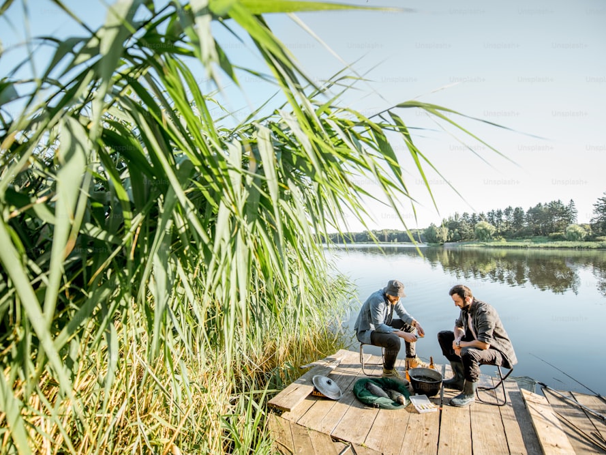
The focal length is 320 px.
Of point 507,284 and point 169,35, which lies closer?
point 169,35

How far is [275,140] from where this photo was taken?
999 millimetres

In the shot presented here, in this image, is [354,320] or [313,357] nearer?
[313,357]

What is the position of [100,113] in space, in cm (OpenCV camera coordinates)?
(-32, -18, 49)

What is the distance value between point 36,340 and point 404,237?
3237cm

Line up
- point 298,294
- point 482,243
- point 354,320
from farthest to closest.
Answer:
1. point 482,243
2. point 354,320
3. point 298,294

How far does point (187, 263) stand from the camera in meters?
1.09

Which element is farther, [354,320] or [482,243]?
[482,243]

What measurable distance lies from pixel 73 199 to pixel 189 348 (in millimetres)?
678

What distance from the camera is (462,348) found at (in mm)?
3280

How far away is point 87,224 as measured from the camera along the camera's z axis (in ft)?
2.57

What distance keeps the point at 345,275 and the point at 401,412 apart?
3.15 meters

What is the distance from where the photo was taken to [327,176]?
38.6 inches

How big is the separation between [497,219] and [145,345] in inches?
1866

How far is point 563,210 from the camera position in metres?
36.8

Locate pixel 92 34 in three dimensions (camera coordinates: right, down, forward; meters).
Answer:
(-0.38, -0.35, 0.57)

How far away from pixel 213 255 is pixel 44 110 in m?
0.53

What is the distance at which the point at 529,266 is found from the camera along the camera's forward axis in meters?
25.2

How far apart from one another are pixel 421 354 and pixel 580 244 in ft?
123

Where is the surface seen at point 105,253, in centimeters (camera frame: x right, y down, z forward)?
(-53, 7, 84)

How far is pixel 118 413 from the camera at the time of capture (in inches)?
43.8

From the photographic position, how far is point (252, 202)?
0.84 m

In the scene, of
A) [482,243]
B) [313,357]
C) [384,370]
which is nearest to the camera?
[384,370]
